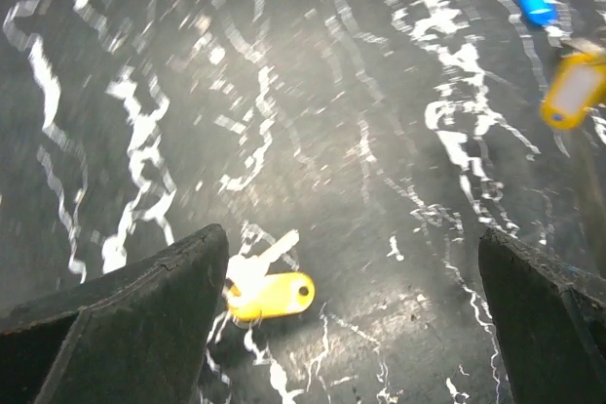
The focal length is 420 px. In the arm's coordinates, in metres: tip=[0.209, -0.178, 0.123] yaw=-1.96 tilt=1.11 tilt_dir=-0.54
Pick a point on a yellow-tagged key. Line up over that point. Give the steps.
Yellow-tagged key: at (284, 299)
Spot straight below the gripper: (301, 252)
Gap right in the image ≈ -0.010 m
Gap up in the image ≈ -0.027 m
Image right, in the arm's axes = (cos(yaw), sin(yaw)) = (cos(-1.96), sin(-1.96)) = (-0.379, -0.925)
Image up, in the arm's axes = (-sin(yaw), cos(yaw)) = (0.925, -0.379)
Move = gap right · image right + gap up · image up = -0.010 · (-0.379, -0.925) + (-0.027) · (0.925, -0.379) = (-0.021, 0.019) m
Goal = tip + move = (0.209, -0.178) + (-0.021, 0.019) = (0.188, -0.159) m
Length of the move = √((-0.021)² + 0.019²) = 0.028 m
Lined up to begin with (within 0.02 m)? 0.028 ≥ 0.02, so no
